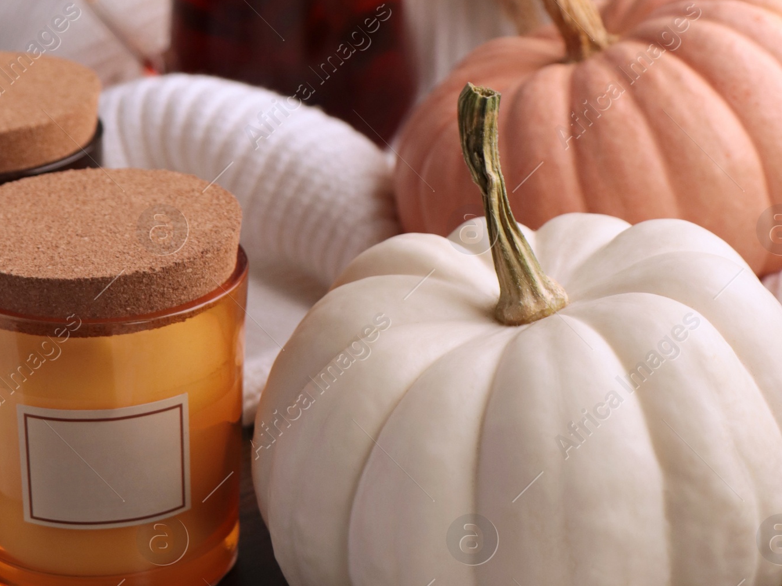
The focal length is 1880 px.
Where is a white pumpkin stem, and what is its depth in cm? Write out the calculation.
Pixel: (501, 221)
Edge pixels: (468, 85), (532, 319)
Apparent size = sqrt((532 - 468)^2 + (319 - 85)^2) = 243 px
Actual size: about 5.7 cm
Depth = focal length * actual size / apparent size = 1880 * 5.7 / 243 = 44.1 cm
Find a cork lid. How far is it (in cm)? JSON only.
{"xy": [94, 243], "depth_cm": 45.2}
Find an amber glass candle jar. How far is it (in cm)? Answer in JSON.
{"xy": [98, 387], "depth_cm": 44.5}
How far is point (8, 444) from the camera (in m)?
0.452
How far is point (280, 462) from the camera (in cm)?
44.6
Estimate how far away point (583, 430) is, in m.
0.418
